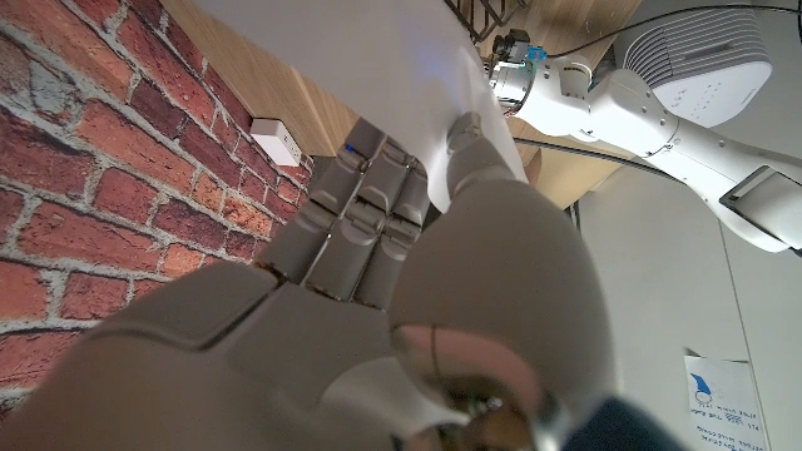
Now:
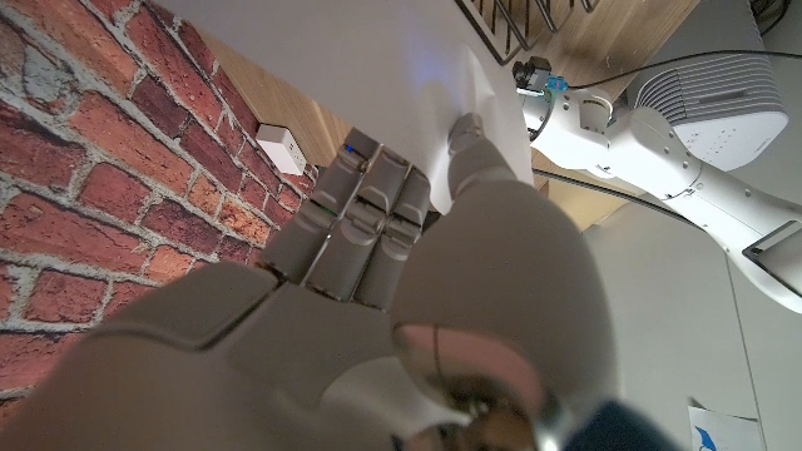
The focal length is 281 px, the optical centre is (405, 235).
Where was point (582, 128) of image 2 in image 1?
[563, 95]
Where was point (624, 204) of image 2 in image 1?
[618, 168]
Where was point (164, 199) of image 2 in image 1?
[171, 199]
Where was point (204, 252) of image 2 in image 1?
[213, 247]
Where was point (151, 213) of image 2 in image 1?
[160, 213]
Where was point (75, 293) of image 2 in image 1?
[102, 292]
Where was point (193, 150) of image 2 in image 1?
[192, 150]
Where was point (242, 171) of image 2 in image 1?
[240, 166]
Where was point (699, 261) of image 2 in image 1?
[692, 217]
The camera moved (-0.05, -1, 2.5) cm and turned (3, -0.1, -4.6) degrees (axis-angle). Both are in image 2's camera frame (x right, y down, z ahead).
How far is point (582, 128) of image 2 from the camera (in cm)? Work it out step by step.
In image 1: (563, 95)
Lens distortion: small, but non-square pixels can throw off triangulation
Estimated depth ≈ 34.8 cm
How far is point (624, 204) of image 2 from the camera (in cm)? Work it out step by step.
In image 1: (618, 168)
Lens distortion: small
Without the rotation = (618, 168) rotated by (-3, 0.1, 4.6) degrees = (621, 200)
Shift in y = 200 - 204 = -4 px, too small to triangulate
Estimated depth ≈ 160.0 cm
